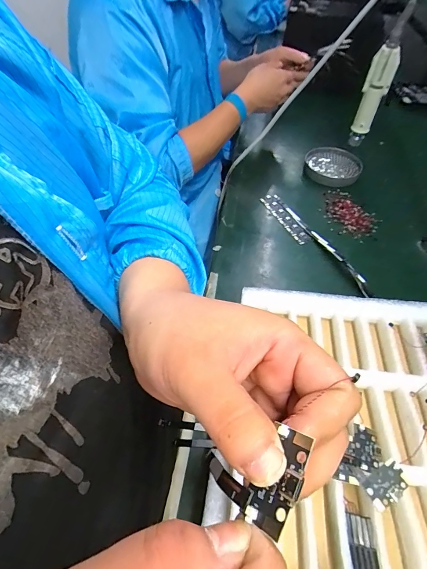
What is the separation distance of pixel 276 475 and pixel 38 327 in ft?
0.491

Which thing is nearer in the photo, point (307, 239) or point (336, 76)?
point (307, 239)

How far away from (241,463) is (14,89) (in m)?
0.222

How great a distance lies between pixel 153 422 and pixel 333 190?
22.24 inches

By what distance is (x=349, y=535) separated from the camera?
8.99 inches

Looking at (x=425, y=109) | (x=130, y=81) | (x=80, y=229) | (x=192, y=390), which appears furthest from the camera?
(x=425, y=109)

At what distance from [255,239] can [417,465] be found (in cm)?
38.0

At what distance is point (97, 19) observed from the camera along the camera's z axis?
0.497m

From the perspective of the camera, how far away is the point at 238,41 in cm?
132.3

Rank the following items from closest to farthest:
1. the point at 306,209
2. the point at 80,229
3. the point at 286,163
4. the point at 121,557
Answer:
the point at 121,557, the point at 80,229, the point at 306,209, the point at 286,163

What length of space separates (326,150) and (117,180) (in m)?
0.582

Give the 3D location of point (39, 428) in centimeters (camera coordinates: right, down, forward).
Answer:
(-10.8, 9.0, 19.8)

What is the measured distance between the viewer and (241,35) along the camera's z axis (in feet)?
4.279

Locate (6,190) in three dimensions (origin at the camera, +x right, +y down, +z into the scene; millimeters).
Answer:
(-102, -46, 157)

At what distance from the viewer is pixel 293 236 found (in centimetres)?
55.7

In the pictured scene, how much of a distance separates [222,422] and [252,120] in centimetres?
83.9

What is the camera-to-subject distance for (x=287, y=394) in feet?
0.514

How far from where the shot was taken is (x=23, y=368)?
0.174 meters

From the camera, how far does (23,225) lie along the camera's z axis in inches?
6.57

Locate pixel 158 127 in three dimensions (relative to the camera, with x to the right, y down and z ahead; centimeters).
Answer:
(-9.9, -28.1, 56.9)

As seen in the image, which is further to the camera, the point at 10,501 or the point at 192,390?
the point at 10,501

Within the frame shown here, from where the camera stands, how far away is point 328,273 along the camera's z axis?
0.509m
